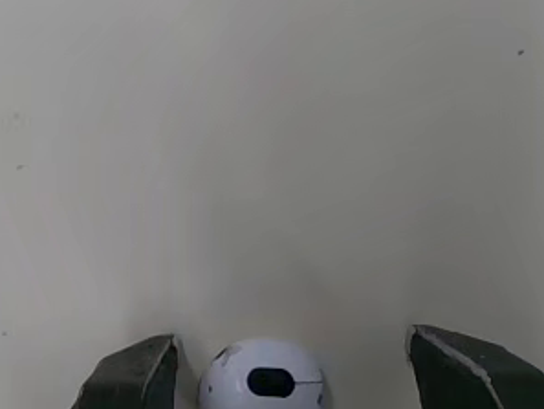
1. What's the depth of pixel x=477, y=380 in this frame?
It's 75 mm away.
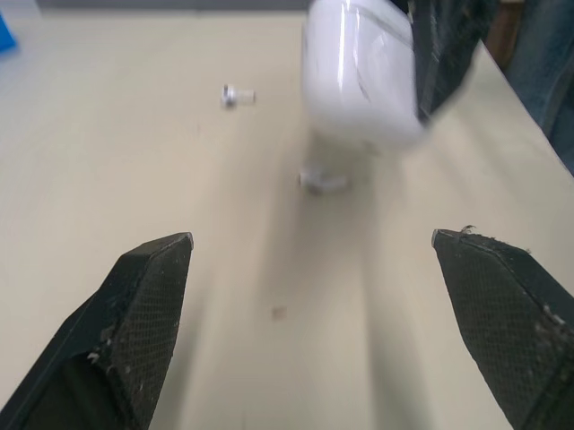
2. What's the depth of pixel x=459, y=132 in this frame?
It's 258 mm away.
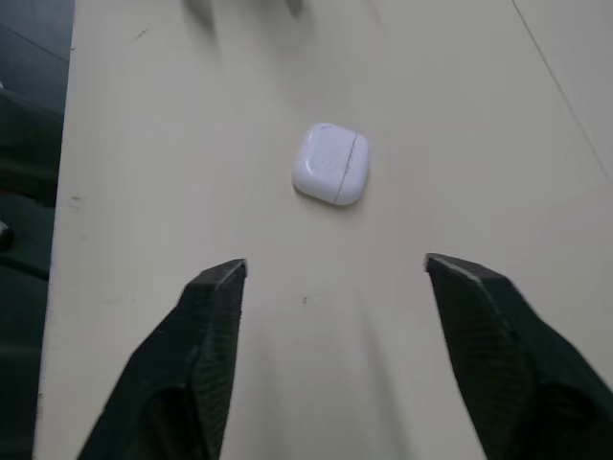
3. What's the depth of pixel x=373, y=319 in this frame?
It's 203 mm away.
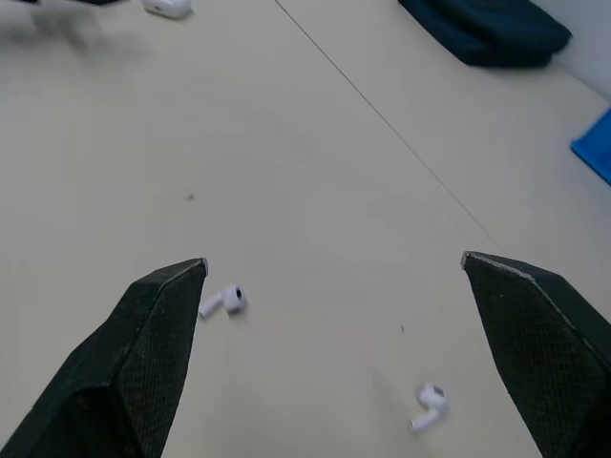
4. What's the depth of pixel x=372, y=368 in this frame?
It's 227 mm away.
